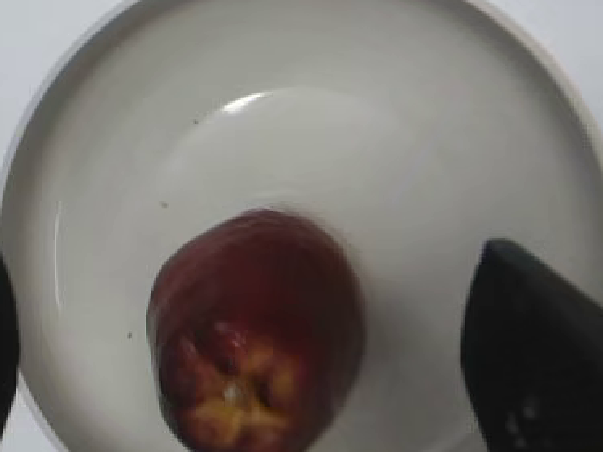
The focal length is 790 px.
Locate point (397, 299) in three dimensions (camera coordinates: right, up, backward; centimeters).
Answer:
(3.5, -2.7, -29.9)

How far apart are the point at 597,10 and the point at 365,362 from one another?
152mm

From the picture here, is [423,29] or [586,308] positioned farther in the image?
[423,29]

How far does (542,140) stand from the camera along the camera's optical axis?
0.271 metres

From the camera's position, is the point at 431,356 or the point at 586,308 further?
the point at 431,356

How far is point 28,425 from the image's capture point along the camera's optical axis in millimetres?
327

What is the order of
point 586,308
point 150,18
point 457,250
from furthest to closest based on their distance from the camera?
point 457,250 → point 150,18 → point 586,308

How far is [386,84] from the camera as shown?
0.918 ft

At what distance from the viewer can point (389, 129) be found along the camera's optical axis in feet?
0.932

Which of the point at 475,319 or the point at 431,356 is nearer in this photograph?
the point at 475,319

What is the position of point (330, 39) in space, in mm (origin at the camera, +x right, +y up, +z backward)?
(10, 66, -277)

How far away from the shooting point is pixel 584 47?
284 mm

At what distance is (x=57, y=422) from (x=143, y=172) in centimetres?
9.6

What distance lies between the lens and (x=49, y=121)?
0.268 meters

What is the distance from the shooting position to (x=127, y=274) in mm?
301

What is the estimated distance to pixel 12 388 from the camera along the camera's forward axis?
12.1 centimetres

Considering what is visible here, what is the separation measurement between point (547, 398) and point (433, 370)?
0.659 feet

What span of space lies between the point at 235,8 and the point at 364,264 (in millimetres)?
105

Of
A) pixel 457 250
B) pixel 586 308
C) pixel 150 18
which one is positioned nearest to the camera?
pixel 586 308

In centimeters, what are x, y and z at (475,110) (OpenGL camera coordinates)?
(6.0, 4.0, -27.6)

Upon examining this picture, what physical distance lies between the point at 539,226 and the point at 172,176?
132 millimetres

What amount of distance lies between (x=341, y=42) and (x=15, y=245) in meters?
0.138

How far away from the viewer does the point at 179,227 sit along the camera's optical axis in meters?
0.297
